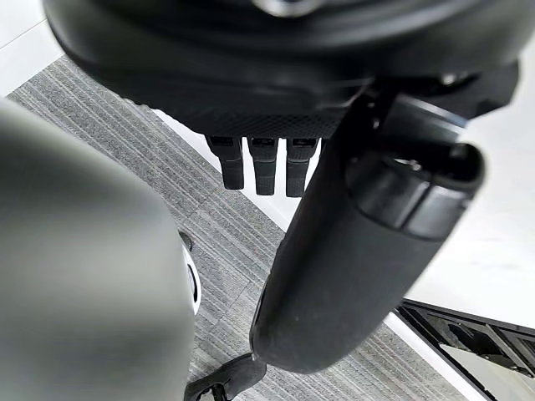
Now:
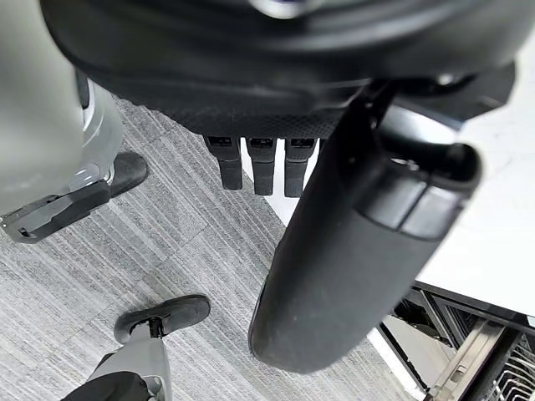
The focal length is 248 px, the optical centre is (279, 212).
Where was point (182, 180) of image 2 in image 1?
[220, 244]
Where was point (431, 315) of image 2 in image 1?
[503, 347]
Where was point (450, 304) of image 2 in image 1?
[521, 337]
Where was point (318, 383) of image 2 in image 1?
out of view
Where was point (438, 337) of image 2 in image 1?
[515, 367]
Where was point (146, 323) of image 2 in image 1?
[210, 392]
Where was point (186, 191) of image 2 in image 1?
[226, 253]
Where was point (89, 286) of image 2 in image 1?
hidden
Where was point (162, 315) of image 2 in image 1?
[223, 381]
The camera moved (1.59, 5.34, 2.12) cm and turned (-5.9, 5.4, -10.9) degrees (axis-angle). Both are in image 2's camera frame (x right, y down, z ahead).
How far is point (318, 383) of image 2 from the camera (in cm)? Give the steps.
In image 1: out of view, so can't triangulate
Estimated depth ≈ 71.5 cm
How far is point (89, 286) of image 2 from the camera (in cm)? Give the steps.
In image 1: hidden, so can't triangulate
Estimated depth ≈ 50.2 cm
